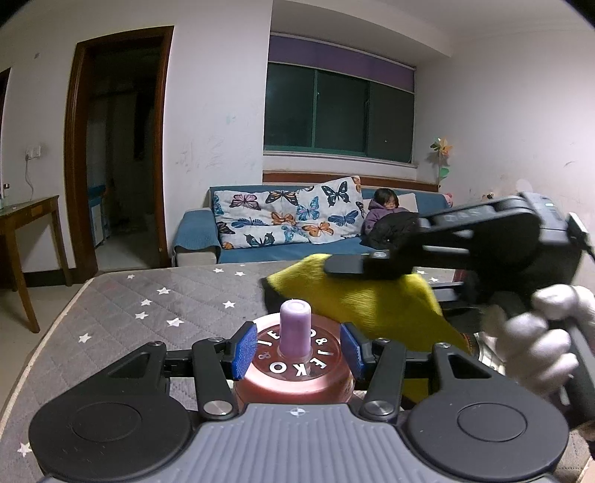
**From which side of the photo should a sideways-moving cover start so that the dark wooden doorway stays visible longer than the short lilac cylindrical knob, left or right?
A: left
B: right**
B

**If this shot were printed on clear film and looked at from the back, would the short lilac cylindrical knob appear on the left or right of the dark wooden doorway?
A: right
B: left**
B

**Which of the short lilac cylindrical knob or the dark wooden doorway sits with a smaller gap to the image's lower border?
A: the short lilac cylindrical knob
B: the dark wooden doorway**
A

